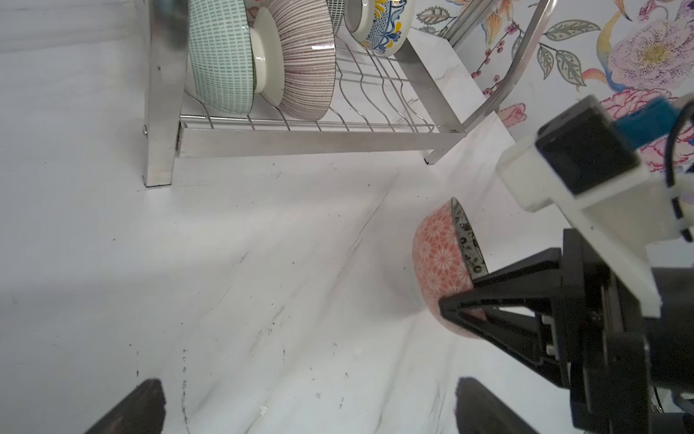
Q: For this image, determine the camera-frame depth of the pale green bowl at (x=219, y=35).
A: ~199 mm
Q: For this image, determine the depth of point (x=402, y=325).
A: ~313 mm
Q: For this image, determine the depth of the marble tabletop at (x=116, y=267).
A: ~196 mm
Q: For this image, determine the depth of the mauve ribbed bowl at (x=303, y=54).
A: ~248 mm
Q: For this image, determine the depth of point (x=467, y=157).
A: ~563 mm
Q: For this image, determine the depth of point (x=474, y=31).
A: ~832 mm
